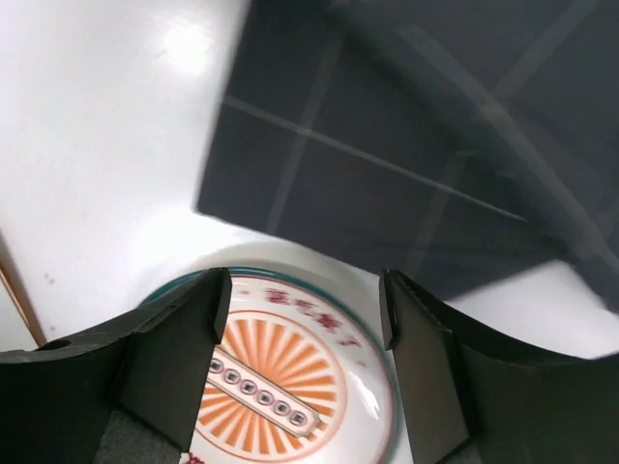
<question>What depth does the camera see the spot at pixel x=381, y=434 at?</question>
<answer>~273 millimeters</answer>
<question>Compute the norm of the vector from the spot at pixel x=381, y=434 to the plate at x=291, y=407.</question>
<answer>~68 millimeters</answer>
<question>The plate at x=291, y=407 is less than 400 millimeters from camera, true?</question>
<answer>yes</answer>
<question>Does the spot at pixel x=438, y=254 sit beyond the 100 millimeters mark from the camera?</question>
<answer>yes</answer>
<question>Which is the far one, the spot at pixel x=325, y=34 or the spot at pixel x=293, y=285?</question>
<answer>the spot at pixel x=293, y=285</answer>
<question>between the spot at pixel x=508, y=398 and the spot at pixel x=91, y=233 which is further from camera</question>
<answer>the spot at pixel x=91, y=233</answer>
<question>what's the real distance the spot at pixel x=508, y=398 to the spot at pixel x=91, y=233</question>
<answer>~279 millimeters</answer>
